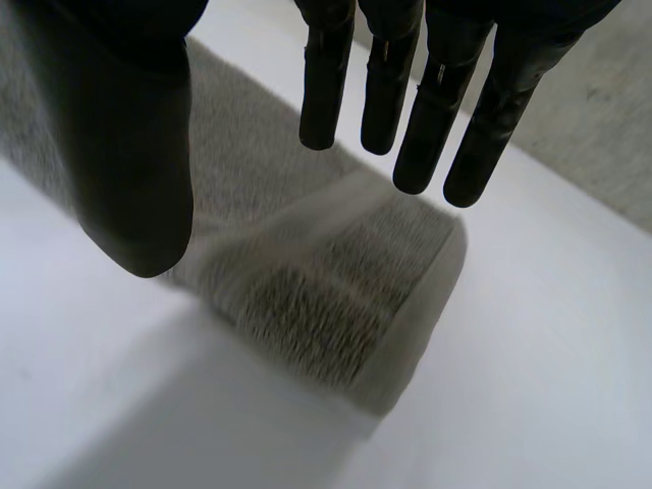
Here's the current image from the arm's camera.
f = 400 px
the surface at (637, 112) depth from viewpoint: 50.3 cm
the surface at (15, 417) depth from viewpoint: 16.2 cm
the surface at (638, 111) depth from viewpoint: 50.2 cm
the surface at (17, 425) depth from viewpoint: 16.0 cm
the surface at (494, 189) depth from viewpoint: 44.1 cm
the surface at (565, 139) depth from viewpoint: 55.3 cm
